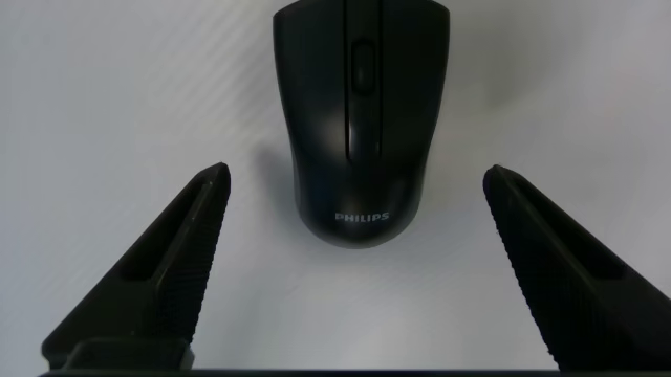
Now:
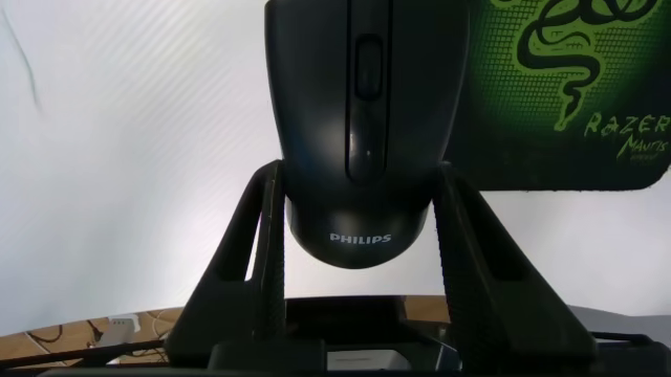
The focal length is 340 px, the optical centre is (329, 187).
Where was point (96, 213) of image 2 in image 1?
[326, 312]
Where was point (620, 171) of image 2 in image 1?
out of view
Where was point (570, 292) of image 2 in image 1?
out of view
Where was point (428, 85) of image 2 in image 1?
on the gripper
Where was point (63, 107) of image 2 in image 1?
hidden
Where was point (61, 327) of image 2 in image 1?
out of view
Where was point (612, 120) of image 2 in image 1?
out of view
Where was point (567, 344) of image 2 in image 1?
on the gripper
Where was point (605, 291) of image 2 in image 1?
out of view
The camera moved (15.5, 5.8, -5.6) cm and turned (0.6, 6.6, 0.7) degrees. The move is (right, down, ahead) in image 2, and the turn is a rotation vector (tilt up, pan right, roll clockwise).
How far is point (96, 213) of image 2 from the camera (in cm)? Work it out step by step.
In image 1: (326, 312)
Lens distortion: small
With the camera's turn undone = (326, 312) rotated by (-0.6, -6.6, -0.7) degrees = (288, 317)
Shift in x = 288 − 96 = 192 px
Pixels from centre = 288 − 329 = -41 px
Depth = (focal length × move right − pixels from centre × move ahead) ÷ shift = (340 × 15.5 − (-41) × (-5.6)) ÷ 192 = (5270 − 229.6) ÷ 192 = 5040.4 ÷ 192 = 26.3 cm
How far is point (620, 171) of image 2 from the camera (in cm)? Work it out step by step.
In image 1: out of view, so can't triangulate
Depth ≈ 28.9 cm
